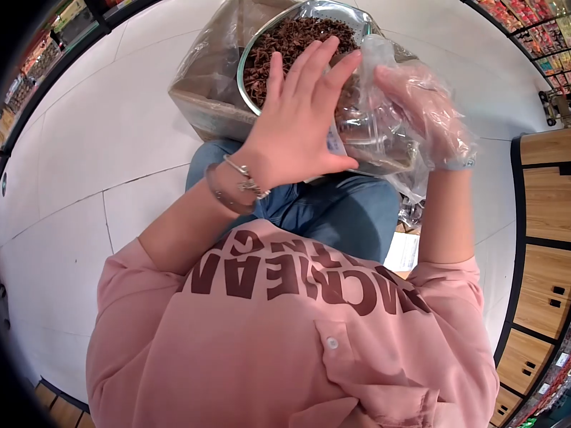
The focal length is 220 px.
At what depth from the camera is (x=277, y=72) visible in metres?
0.185

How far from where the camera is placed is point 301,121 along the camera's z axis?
0.177 meters

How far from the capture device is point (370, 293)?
207mm

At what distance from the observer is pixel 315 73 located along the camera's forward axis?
0.160 meters

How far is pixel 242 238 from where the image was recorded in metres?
0.289

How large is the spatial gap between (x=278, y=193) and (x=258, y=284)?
0.376 metres

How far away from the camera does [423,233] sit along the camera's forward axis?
25.8 cm

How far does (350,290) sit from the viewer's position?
21.4 centimetres

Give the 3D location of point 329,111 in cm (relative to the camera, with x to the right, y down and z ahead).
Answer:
(3.6, -8.9, 17.2)

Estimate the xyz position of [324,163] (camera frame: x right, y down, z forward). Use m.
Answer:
(0.038, -0.050, 0.211)

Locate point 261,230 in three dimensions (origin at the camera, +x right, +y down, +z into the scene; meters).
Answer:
(-0.037, 0.026, 0.342)

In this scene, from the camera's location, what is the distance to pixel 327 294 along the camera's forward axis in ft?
0.651

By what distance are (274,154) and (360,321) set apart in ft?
0.546

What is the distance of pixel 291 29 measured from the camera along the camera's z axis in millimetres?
353

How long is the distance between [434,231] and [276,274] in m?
0.203
